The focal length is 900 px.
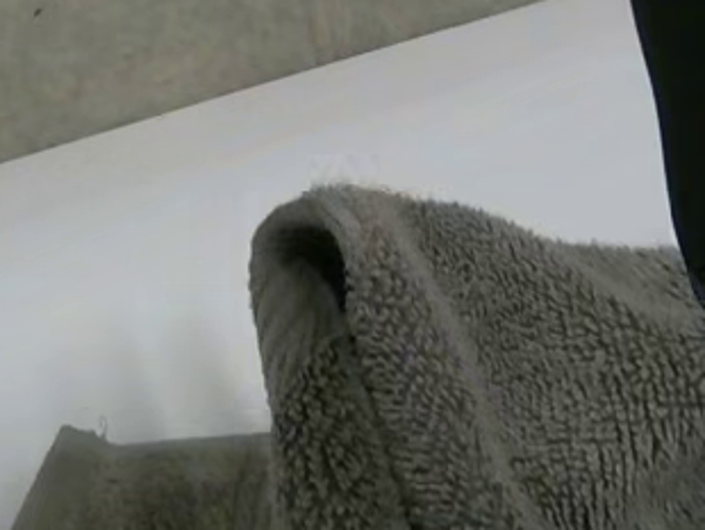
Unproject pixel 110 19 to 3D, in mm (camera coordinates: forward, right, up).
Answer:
(638, -179, 182)

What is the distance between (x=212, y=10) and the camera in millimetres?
663

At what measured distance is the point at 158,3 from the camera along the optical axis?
646mm

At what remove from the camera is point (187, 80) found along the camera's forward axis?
2.214 ft

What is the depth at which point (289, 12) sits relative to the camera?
0.685m

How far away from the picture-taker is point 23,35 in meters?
0.620

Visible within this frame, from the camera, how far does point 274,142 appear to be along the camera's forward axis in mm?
564

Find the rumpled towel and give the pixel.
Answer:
[558,474]

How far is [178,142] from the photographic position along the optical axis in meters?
0.607

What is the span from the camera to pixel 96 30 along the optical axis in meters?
0.637
